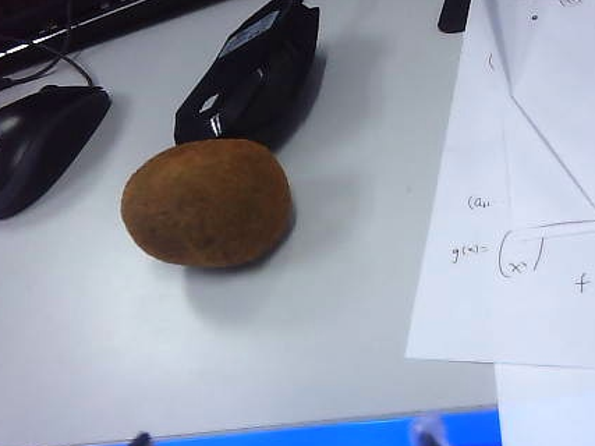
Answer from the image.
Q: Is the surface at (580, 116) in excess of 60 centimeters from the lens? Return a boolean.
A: False
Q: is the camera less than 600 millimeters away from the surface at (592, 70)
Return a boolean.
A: True
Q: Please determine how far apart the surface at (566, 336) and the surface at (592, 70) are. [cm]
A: Close to 14.6 centimeters.
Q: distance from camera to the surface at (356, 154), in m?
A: Approximately 0.312 meters.
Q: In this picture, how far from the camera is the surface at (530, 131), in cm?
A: 27.9 centimeters from the camera.
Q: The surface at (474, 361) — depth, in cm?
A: It's roughly 21.7 centimeters from the lens.
